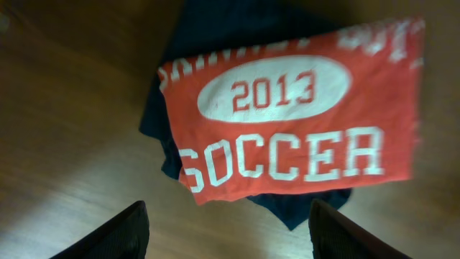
Operator: Tell me the width of the orange-red T-shirt in the real world. In cm, please. Answer in JSON.
Robot: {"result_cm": 16.1}
Operator: what depth is the orange-red T-shirt at
In cm, please. Answer in JSON.
Robot: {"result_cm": 23.6}
Operator: Okay, and how long is the orange-red T-shirt (cm)? Answer in JSON.
Robot: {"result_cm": 25.9}
